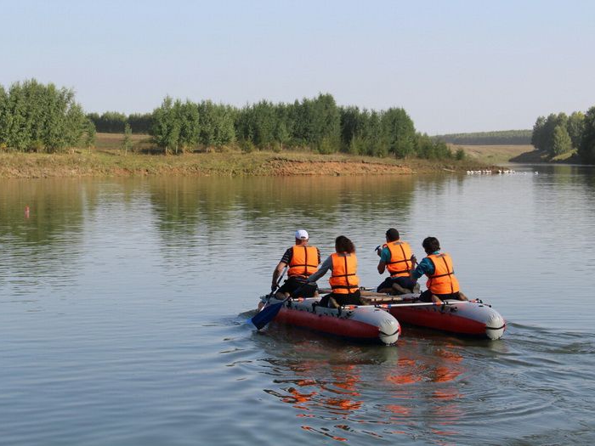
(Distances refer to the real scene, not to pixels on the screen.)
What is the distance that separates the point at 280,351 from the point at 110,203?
40870mm

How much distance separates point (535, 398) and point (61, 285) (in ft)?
50.9

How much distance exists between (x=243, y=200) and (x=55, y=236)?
23.5m

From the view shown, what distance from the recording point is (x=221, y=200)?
197ft

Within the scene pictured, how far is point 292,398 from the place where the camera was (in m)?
13.4

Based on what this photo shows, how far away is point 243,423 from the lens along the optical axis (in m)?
12.2

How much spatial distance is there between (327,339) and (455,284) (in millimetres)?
2944

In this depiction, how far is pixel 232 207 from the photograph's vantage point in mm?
52843

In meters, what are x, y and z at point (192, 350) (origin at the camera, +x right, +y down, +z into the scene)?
(-2.03, 2.46, 16.87)

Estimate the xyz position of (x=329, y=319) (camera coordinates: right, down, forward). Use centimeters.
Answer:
(64, 194, 1746)

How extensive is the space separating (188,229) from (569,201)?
102ft

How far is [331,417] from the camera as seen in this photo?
1232cm

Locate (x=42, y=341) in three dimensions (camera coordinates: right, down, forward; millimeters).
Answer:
(-5159, 2404, 17679)

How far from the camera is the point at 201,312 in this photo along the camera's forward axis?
20939mm

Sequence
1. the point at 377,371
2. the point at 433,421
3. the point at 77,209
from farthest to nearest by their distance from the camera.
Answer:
1. the point at 77,209
2. the point at 377,371
3. the point at 433,421

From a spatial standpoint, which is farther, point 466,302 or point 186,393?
point 466,302

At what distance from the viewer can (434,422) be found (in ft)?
39.3

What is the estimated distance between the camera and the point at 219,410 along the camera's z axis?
1276 cm

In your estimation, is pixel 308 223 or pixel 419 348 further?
pixel 308 223

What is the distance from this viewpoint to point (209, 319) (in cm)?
2000

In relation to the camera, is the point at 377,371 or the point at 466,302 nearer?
the point at 377,371

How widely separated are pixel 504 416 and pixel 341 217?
34.1 metres

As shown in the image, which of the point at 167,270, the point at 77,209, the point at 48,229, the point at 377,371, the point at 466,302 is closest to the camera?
the point at 377,371
